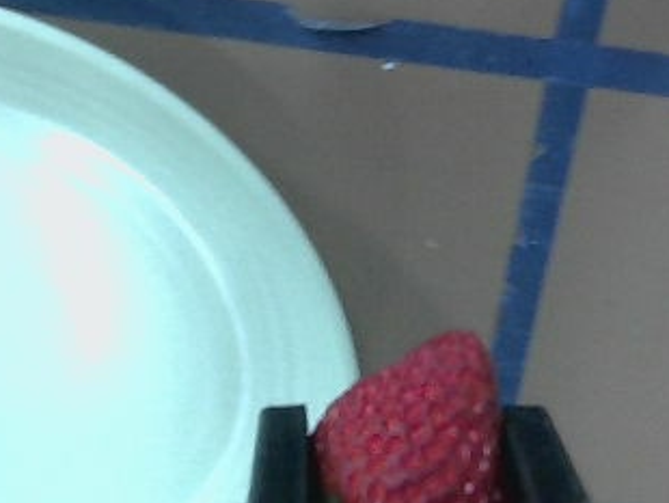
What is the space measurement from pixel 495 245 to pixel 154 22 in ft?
0.313

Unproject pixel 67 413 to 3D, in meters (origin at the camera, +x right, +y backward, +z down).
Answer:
(-0.069, -0.264, 0.042)

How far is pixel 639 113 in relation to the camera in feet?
0.752

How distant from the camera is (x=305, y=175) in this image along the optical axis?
0.238 metres

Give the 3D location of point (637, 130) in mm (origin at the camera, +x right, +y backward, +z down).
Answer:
(70, -231, -28)

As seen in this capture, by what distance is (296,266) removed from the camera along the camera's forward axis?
22.6 cm

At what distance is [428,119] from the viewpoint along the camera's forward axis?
0.231 metres

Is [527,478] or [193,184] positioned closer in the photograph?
[527,478]

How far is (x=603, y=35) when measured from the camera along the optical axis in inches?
8.71

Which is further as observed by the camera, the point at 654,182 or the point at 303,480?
the point at 654,182

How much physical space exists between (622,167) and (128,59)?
116mm

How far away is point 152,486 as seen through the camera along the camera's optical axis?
0.273 meters

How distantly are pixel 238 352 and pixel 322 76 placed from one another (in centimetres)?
7.2

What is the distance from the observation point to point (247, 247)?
231 millimetres

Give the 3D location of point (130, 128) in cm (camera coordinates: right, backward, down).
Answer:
(-4.4, -21.7, -2.7)

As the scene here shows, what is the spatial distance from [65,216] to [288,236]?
2.22 inches

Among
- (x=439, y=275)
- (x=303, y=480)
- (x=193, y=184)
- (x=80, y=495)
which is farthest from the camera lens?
(x=80, y=495)

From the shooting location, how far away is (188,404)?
26.1 centimetres

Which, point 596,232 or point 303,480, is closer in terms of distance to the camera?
point 303,480

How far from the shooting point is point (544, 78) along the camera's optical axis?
226 mm

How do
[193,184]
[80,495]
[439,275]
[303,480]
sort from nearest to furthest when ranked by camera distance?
[303,480]
[193,184]
[439,275]
[80,495]

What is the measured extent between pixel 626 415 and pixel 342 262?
8.7 centimetres
